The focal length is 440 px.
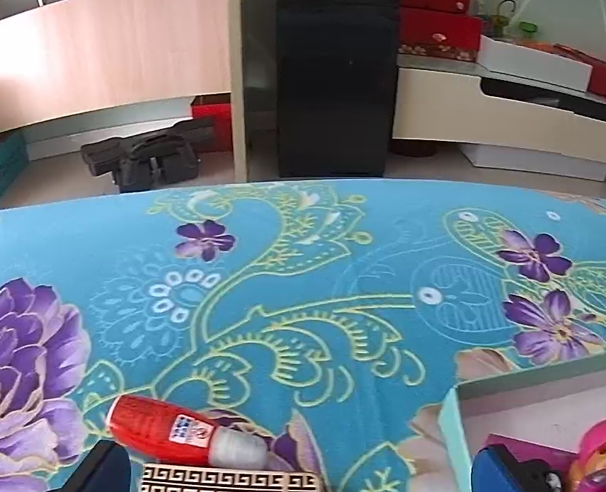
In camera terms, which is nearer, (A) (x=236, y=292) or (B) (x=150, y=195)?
(A) (x=236, y=292)

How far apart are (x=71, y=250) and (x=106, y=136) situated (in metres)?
1.376

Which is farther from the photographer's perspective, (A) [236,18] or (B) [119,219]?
(A) [236,18]

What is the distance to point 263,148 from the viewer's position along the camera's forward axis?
141.6 centimetres

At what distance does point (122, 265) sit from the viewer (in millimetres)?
284

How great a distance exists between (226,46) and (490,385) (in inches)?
50.05

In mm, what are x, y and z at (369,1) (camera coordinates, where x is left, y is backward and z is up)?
(-171, -1003, 647)

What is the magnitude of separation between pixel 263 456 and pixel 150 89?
132.3cm

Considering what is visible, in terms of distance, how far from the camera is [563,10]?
134.4 centimetres

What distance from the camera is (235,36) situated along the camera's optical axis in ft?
2.611

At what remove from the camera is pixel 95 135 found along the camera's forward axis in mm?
1478

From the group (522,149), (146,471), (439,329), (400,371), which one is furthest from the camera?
(522,149)

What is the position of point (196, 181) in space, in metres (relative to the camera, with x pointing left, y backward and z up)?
(0.300, -1.207, 0.189)

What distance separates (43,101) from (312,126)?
2.927 feet

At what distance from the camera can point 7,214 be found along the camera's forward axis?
14.02 inches

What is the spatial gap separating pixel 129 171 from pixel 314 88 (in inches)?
21.18

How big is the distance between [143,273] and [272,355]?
11.0 cm

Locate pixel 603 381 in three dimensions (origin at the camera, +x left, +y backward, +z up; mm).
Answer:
(-180, -204, -72)

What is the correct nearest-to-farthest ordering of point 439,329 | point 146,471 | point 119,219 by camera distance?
1. point 146,471
2. point 439,329
3. point 119,219

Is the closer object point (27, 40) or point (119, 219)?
point (119, 219)

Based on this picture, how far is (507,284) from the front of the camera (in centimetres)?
27.8

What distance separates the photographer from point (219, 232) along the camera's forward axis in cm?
31.0

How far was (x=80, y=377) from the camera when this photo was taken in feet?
0.697
